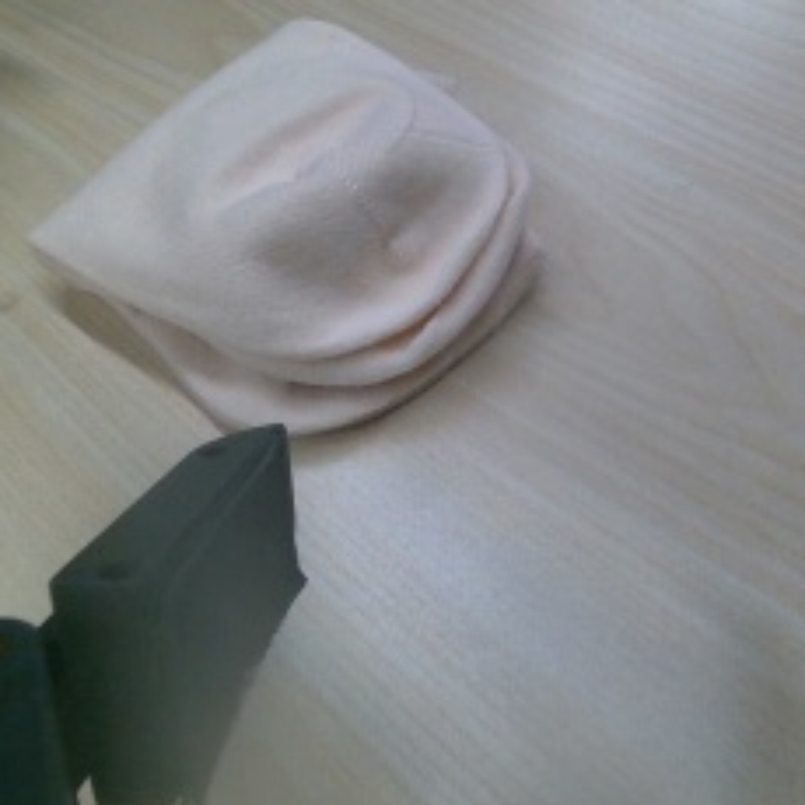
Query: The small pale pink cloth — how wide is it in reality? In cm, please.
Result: ~8.0 centimeters
